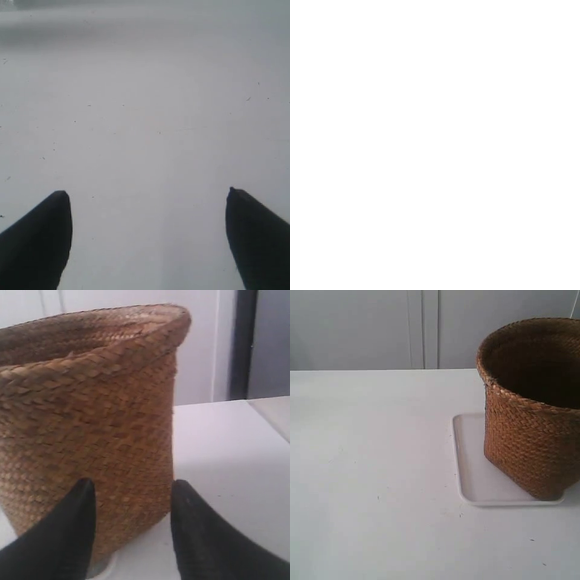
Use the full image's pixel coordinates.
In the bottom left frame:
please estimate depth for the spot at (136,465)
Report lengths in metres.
Approx. 0.269 metres
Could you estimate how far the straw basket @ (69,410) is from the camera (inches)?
Approx. 8.2 inches
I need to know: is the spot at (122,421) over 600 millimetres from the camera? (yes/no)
No
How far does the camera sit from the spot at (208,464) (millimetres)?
Approx. 493 millimetres
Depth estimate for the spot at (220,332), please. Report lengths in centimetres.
Approx. 90.7 centimetres
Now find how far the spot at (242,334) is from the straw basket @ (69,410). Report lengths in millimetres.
Approx. 844 millimetres
